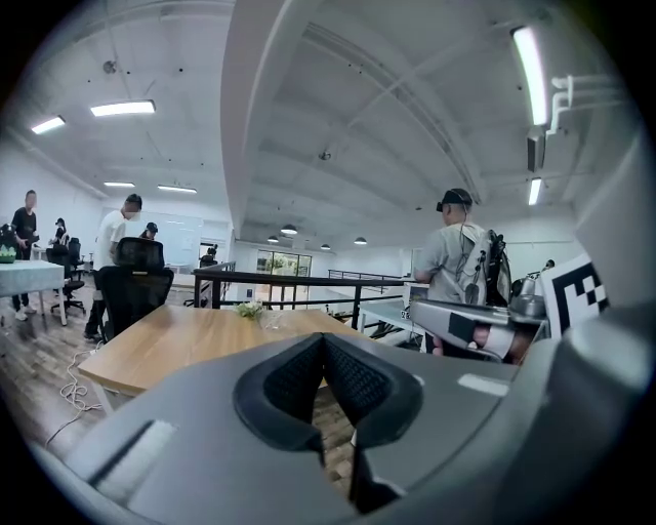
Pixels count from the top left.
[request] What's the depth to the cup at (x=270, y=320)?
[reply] 0.94m
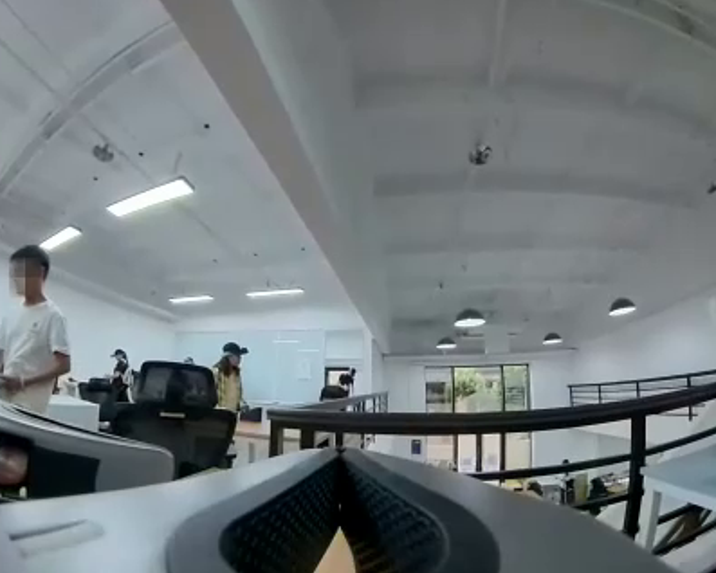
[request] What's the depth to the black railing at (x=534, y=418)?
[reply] 0.85m
